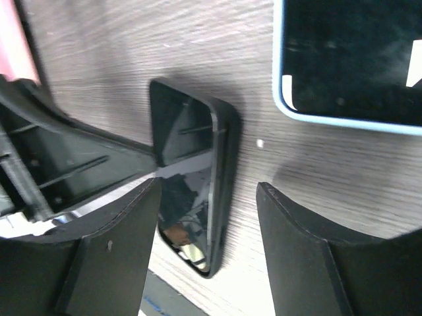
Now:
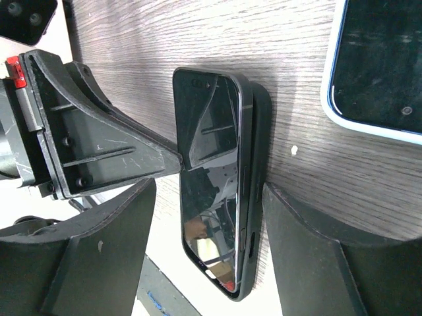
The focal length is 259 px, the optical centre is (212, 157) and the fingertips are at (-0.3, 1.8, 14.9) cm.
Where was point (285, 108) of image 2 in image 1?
[247, 108]
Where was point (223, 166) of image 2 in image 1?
[200, 170]
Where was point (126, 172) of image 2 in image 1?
[104, 181]
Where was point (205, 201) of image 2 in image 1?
[184, 206]
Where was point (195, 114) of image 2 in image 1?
[170, 120]
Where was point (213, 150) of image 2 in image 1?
[190, 149]
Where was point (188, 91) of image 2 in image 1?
[162, 100]
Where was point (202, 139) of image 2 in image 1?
[179, 139]
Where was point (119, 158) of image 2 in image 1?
[95, 169]
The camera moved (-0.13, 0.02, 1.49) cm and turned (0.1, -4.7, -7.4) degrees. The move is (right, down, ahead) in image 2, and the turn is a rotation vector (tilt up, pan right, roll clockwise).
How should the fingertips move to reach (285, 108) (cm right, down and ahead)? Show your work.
In image 1: (247, 108)
Lens distortion: small
With the camera's turn undone = (247, 108) rotated by (-0.1, 4.7, 7.4) degrees = (275, 114)
Shift in x = 275 - 285 = -10 px
Pixels from centre = 275 - 212 = 63 px
Depth = (focal length × move right - pixels from centre × move ahead) / shift = (259 × (-0.13) - 63 × 1.49) / (-10) = (-33.67 - 93.87) / (-10) = -127.54 / (-10) = 12.8 cm
Right of the camera = (x - centre x) × depth / focal length = (285 - 212) × 12.8 / 259 = 3.6 cm
Down from the camera = (y - centre y) × depth / focal length = (108 - 157) × 12.8 / 259 = -2.4 cm
Offset = (right, down, depth) - fingertips = (3.6, -2.4, 12.8) - (-0.3, 1.8, 14.9) = (3.9, -4.2, -2.1) cm
If I closed now, would that point be between the fingertips? no
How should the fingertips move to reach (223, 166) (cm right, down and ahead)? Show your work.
In image 1: (200, 170)
Lens distortion: small
With the camera's turn undone = (200, 170) rotated by (-0.1, 4.7, 7.4) degrees = (220, 170)
Shift in y = 170 - 166 = 4 px, too small to triangulate
Estimated depth ≈ 14.7 cm
Right of the camera = (x - centre x) × depth / focal length = (223 - 212) × 14.7 / 259 = 0.6 cm
Down from the camera = (y - centre y) × depth / focal length = (166 - 157) × 14.7 / 259 = 0.5 cm
Offset = (right, down, depth) - fingertips = (0.6, 0.5, 14.7) - (-0.3, 1.8, 14.9) = (0.9, -1.3, -0.2) cm
If I closed now, would that point be between the fingertips? maybe
